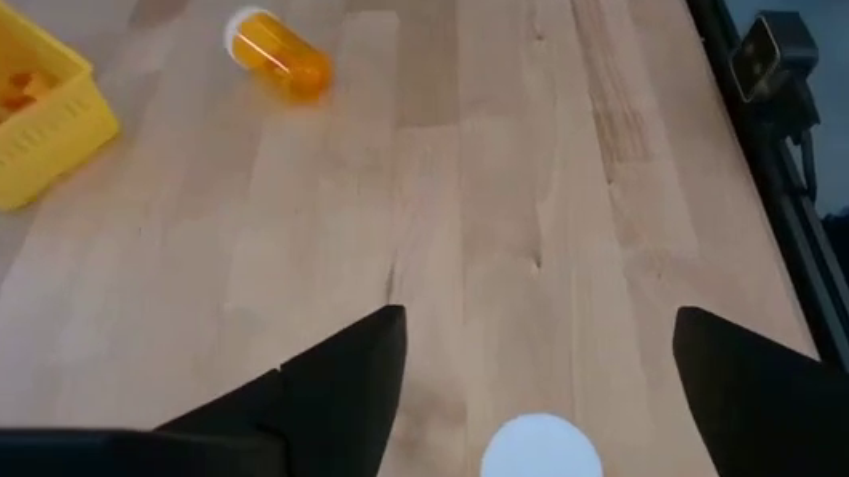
In image coordinates where x increases rightward, what sign, negative or positive, does the horizontal displacement from the white cap near <542, 474> to the bottle near <268, 48> have?
Answer: Negative
To swap the places of the white cap near <542, 474> and the bottle near <268, 48>, which way in the image must the white cap near <542, 474> move, right or left?
Answer: Left
In a depth map coloured red for near and blue for far, would the bottle near <268, 48> be bluer than the white cap near <542, 474>?
Answer: Yes
If the white cap near <542, 474> and the bottle near <268, 48> swapped places, would the white cap near <542, 474> end up closer to the camera than it is now?
Answer: No
